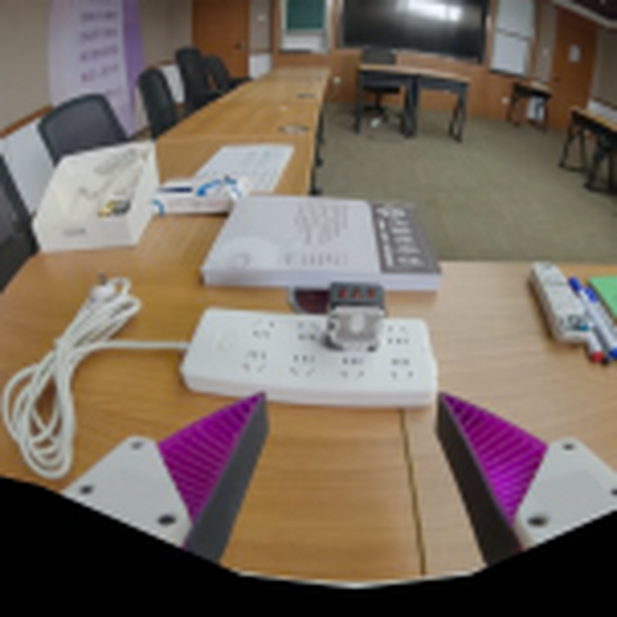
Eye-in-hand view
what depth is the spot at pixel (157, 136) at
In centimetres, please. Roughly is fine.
about 155cm
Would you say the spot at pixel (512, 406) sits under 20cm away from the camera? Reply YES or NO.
NO
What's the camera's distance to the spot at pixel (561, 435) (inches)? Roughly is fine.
about 10in
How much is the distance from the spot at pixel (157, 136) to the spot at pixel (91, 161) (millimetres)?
about 1255mm
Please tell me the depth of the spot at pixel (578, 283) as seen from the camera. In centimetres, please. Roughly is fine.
about 38cm
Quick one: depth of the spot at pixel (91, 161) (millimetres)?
about 516mm
